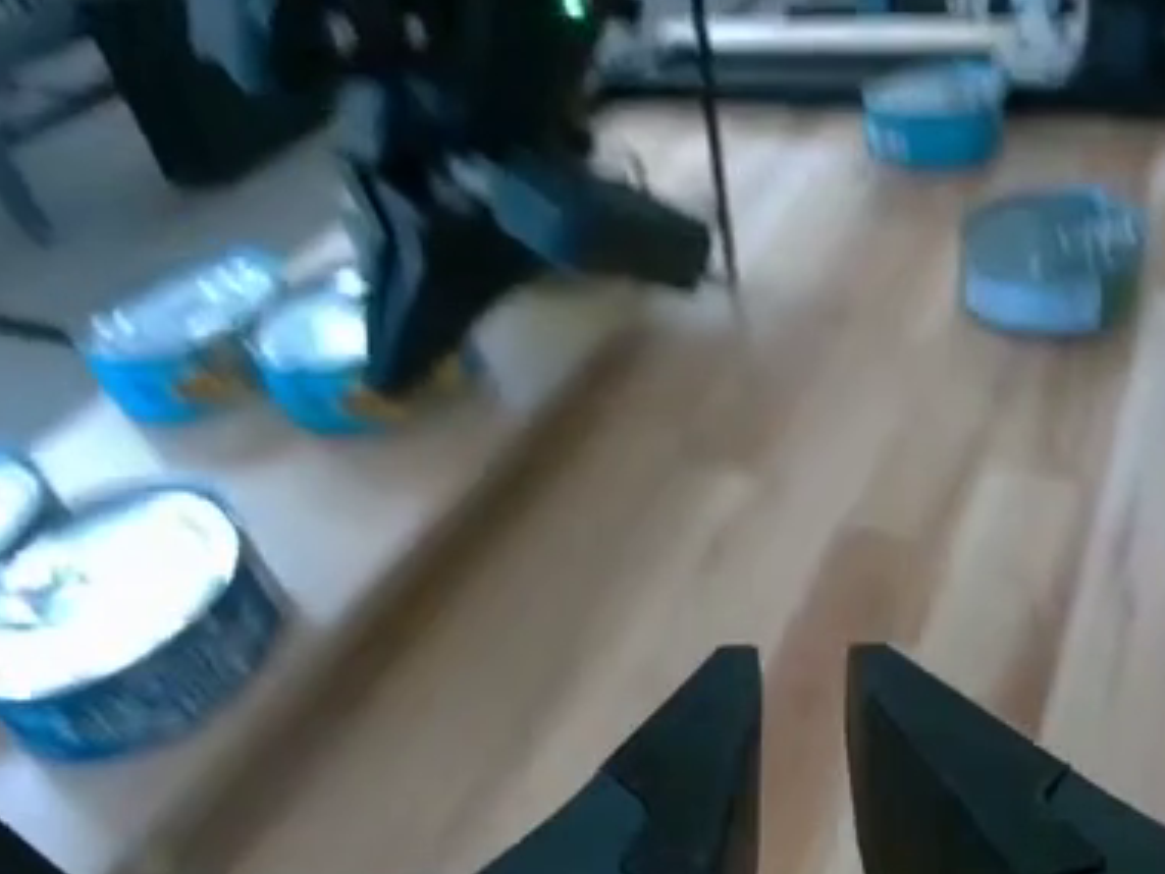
The silver-lidded tin at (1053, 242) sits 44.6 centimetres from the camera.
To grasp the silver-lidded tin at (1053, 242), the gripper must open about 7.4 centimetres.
The physical width of the blue-sided tin at (169, 340) comes out to 7.1 centimetres.
